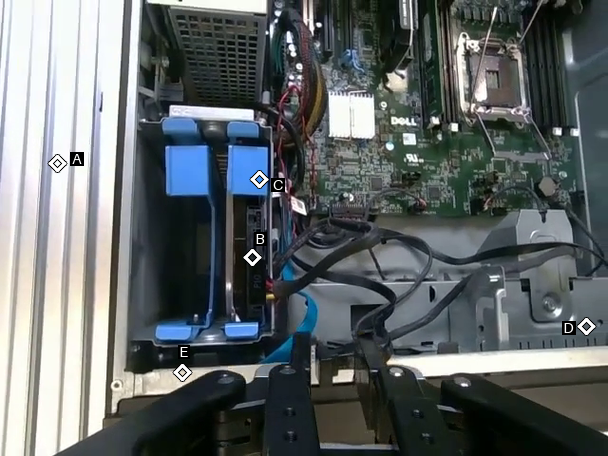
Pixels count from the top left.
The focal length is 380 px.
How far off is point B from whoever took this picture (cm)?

19.5 cm

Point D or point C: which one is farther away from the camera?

point D

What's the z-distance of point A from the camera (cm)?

32.8 cm

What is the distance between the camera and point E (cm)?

16.9 cm

